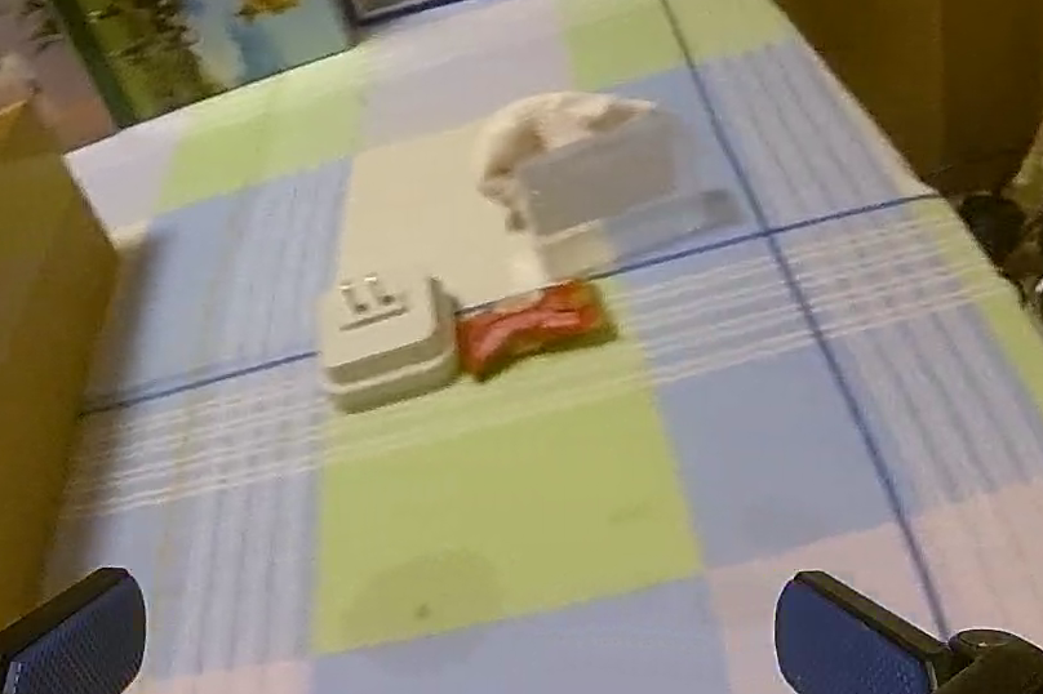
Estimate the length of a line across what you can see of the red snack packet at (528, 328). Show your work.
Actual size ~ 6.7 cm
Opposite edges: (460, 351), (602, 304)
Size in pixels = sqrt((602 - 460)**2 + (351 - 304)**2) = 150 px
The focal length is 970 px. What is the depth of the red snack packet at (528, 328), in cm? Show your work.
Depth = focal length * actual size / size in pixels = 970 * 6.7 / 150 = 43.3 cm
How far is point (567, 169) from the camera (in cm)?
44.2
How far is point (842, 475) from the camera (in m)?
0.338
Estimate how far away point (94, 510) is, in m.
0.438
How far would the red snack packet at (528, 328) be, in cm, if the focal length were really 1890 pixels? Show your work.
Depth = focal length * actual size / size in pixels = 1890 * 6.7 / 150 = 84.4 cm
